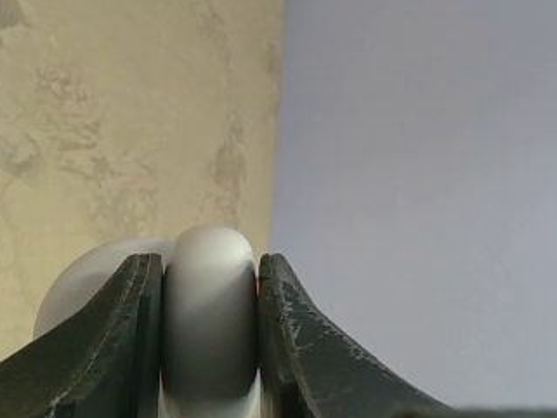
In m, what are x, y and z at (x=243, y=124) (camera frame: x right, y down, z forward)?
(-0.038, -0.092, 0.720)

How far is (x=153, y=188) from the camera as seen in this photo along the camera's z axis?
529 mm

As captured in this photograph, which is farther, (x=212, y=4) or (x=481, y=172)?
(x=481, y=172)

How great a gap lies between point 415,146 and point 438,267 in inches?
5.74

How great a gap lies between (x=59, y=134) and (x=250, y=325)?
30.6cm

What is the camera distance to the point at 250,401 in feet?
0.464

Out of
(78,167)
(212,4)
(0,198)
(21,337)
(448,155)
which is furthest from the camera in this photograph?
(448,155)

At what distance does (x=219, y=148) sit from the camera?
656mm

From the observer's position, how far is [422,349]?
785 millimetres

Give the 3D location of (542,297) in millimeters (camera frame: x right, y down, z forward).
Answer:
(287, 95, 759)

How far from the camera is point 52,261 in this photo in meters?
0.407

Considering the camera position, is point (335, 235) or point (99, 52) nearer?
point (99, 52)

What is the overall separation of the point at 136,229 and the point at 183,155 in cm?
9.9

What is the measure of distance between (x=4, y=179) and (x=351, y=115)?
0.547 meters

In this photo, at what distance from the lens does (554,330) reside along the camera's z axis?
0.752 metres

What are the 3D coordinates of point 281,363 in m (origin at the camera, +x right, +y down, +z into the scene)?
(0.000, 0.020, 0.090)

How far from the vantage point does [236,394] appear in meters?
0.136

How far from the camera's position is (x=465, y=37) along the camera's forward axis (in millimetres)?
819

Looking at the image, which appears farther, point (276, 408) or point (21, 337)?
point (21, 337)

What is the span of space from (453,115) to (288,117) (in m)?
0.203

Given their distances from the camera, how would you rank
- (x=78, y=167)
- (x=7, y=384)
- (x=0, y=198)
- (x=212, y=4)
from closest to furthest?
(x=7, y=384) → (x=0, y=198) → (x=78, y=167) → (x=212, y=4)

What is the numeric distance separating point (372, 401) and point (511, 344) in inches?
29.08

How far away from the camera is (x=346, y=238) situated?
0.824 meters
